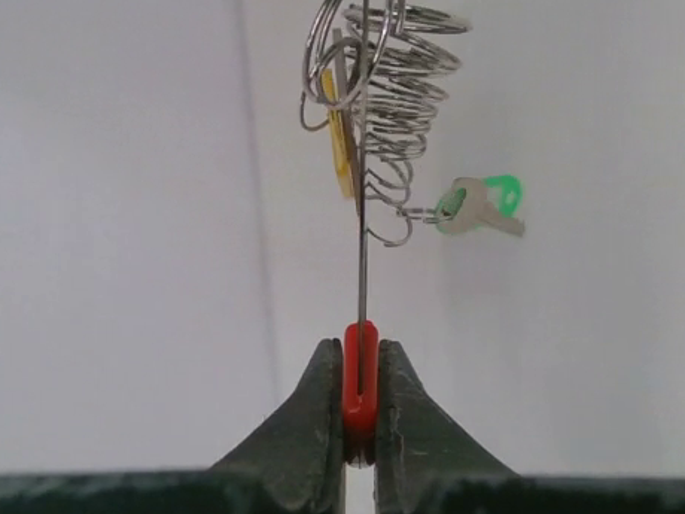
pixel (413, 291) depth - 43.5 cm
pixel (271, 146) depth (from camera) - 57.3 cm
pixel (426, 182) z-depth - 40.6 cm
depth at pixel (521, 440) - 37.0 cm
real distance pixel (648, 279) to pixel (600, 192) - 4.7 cm
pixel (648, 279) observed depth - 28.8 cm
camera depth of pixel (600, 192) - 30.2 cm
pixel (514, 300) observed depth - 35.9 cm
